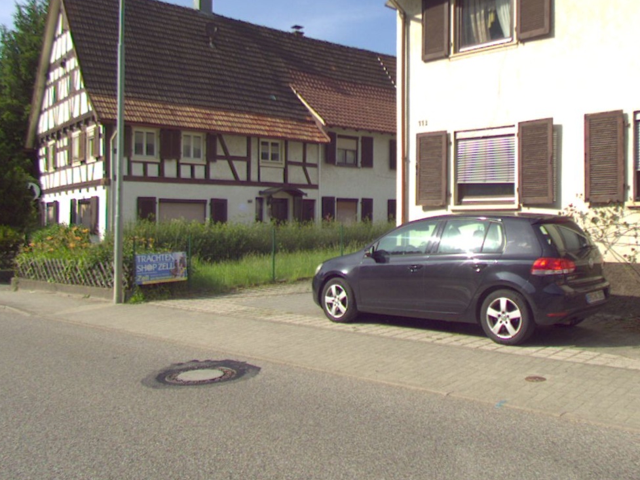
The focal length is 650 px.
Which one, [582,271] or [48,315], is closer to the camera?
[582,271]

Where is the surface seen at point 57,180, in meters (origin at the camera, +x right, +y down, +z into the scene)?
(-10.16, -2.28, 25.96)

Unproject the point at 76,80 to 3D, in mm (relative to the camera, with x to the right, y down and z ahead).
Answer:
(-8580, -5500, 23455)

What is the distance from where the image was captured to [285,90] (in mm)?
27611

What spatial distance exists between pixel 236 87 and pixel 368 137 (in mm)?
5917

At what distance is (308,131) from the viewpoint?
86.2ft

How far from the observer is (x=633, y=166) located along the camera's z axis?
8.80 m

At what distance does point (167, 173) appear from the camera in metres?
22.6

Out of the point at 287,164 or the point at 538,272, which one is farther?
the point at 287,164

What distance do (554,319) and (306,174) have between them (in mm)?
19793

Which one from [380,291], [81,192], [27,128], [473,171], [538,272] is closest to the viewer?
[538,272]

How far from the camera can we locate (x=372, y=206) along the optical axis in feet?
91.8

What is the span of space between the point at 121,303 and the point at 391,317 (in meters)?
5.60

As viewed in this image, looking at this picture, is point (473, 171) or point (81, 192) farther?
point (81, 192)

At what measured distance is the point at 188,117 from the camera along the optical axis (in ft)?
76.0

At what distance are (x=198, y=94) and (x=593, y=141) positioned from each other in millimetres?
17972

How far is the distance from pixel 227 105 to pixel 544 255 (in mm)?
19437

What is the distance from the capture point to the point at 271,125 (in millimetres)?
25251

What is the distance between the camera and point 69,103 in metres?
24.1

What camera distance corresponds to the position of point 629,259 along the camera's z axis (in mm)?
8819

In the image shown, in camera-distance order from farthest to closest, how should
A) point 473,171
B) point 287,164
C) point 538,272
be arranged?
point 287,164, point 473,171, point 538,272

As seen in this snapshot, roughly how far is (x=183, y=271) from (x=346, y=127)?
15.5m

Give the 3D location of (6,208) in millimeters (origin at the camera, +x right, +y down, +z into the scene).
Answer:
(-10106, -1001, 21736)
